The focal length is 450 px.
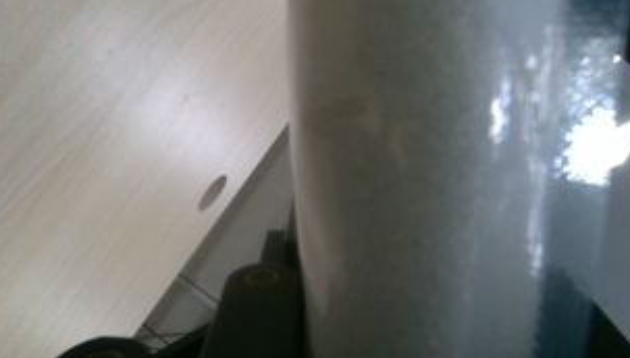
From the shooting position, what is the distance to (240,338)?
0.216ft

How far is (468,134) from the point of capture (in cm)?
5.8

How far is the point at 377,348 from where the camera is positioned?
0.212 ft

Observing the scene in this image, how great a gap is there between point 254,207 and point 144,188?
119.1 centimetres

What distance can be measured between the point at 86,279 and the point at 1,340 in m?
0.077

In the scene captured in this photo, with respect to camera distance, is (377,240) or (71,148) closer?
(377,240)

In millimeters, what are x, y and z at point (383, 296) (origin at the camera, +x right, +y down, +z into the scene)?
(10, 17, 64)

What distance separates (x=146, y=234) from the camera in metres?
0.450

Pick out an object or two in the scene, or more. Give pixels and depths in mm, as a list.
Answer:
- bag (433,186): 59 mm

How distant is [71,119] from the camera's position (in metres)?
0.260

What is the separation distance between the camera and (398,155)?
0.197 ft

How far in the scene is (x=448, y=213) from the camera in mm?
60

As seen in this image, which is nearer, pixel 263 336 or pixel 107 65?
pixel 263 336

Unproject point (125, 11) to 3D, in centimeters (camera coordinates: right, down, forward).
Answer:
(-10.4, -9.2, 25.1)

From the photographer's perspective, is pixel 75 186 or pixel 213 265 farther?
pixel 213 265

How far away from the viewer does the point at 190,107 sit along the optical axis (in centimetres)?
38.5

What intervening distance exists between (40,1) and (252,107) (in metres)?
0.328
